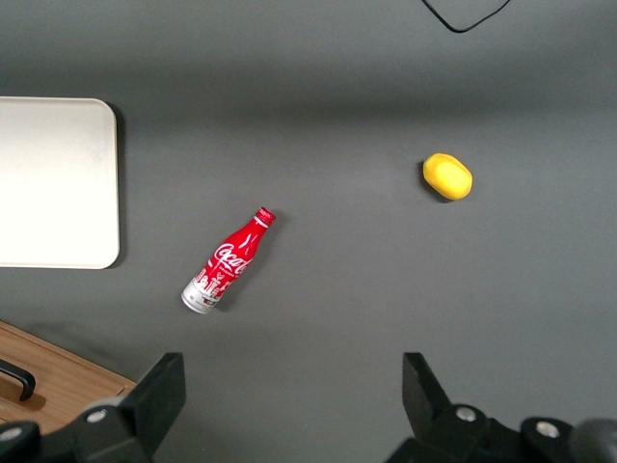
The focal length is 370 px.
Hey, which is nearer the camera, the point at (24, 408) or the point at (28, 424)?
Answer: the point at (28, 424)
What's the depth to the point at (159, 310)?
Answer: The camera is 61.5 cm from the point at (159, 310).
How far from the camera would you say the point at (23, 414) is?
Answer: Maybe 48.0 cm.
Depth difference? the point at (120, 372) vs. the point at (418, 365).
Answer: Just about 49.9 cm.
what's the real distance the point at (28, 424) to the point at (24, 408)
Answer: My estimate is 53.4 cm.
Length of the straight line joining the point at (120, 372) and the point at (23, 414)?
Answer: Roughly 15.4 cm in a straight line.
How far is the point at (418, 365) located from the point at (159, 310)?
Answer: roughly 57.5 cm
